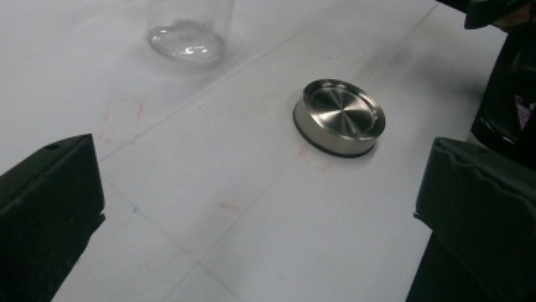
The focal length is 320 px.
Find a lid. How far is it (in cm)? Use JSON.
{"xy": [339, 116], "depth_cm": 25.0}
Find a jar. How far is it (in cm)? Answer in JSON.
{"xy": [188, 34], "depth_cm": 27.4}
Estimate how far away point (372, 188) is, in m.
0.238
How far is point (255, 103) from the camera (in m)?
0.269
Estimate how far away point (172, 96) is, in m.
0.253
